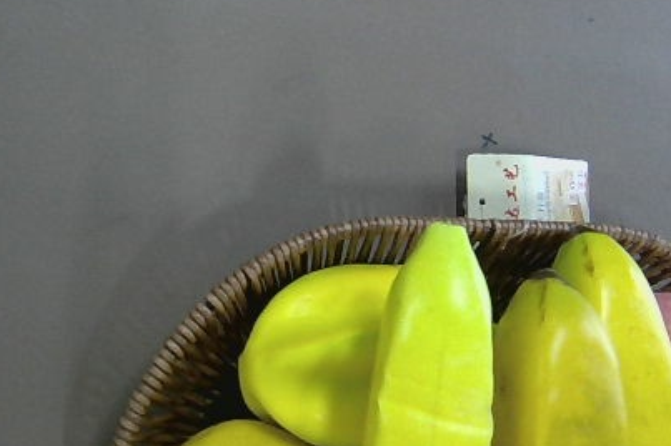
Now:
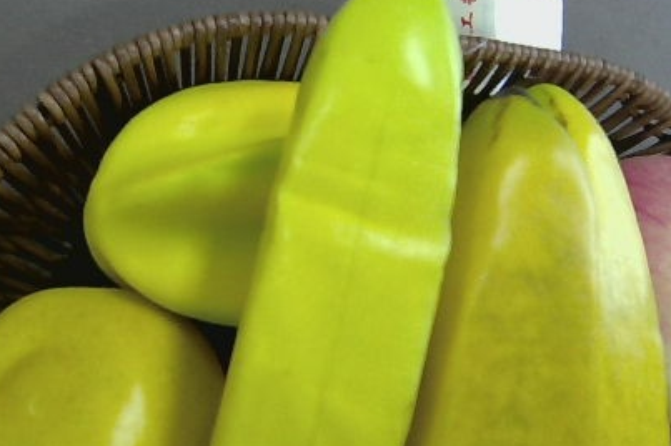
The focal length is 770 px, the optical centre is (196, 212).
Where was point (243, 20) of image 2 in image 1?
[347, 227]
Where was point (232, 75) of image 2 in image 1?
[337, 261]
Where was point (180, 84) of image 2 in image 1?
[301, 272]
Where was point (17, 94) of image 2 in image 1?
[174, 279]
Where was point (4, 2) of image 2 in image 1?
[162, 213]
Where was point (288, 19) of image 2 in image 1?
[379, 223]
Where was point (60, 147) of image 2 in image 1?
[219, 328]
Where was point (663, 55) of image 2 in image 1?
out of view
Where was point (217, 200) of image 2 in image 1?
[343, 370]
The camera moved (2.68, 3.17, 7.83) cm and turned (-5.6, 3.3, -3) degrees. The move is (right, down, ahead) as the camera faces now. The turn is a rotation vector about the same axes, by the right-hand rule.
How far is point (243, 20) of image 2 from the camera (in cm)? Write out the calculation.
Same point in image 1: (347, 227)
Lens distortion: small
With the camera's turn undone = (347, 227) rotated by (5.6, -3.3, 3) degrees = (303, 159)
Shift in y = 159 − 20 = 139 px
Pixels from centre = 159 − 212 = -53 px
Depth = (focal length × move down − pixels from centre × move ahead) / shift = (770 × 3.17 − (-53) × 7.83) / 139 = (2440.9 − (-414.99)) / 139 = 2855.89 / 139 = 20.5 cm
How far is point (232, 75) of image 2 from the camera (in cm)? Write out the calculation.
Same point in image 1: (337, 261)
Lens distortion: small
With the camera's turn undone = (337, 261) rotated by (5.6, -3.3, 3) degrees = (291, 192)
Shift in y = 192 − 75 = 117 px
Pixels from centre = 192 − 212 = -20 px
Depth = (focal length × move down − pixels from centre × move ahead) / shift = (770 × 3.17 − (-20) × 7.83) / 117 = (2440.9 − (-156.6)) / 117 = 2597.5 / 117 = 22.2 cm
